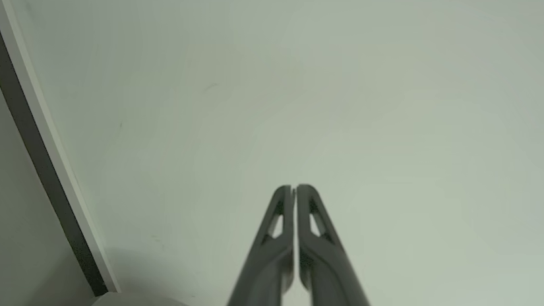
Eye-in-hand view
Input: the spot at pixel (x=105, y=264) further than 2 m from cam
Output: no
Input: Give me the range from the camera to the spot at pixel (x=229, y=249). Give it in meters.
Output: 0.745
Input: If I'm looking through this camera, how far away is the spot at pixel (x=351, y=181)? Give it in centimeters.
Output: 64.3
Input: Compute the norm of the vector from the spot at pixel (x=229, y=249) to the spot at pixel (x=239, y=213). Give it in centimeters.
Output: 11.3
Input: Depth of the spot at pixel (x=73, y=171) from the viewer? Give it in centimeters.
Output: 66.1
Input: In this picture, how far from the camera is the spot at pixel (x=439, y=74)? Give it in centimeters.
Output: 53.6
